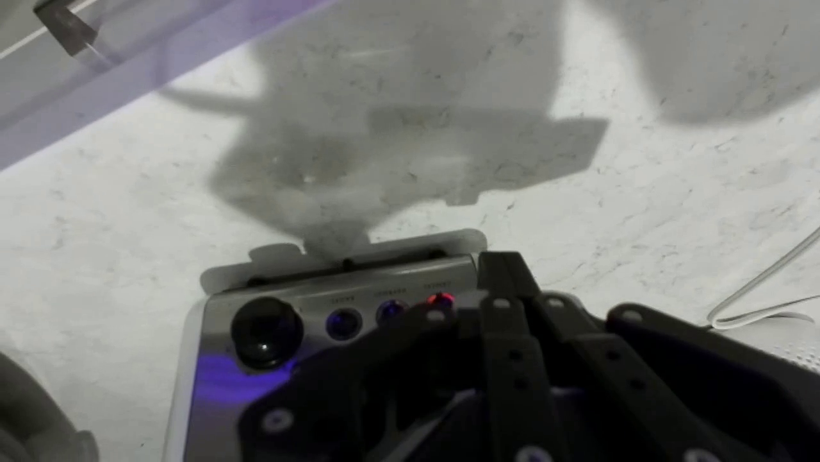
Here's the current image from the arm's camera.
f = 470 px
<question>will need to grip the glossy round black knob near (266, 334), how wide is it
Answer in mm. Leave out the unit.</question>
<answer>29</answer>
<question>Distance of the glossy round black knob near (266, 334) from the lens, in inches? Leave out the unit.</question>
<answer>7.6</answer>
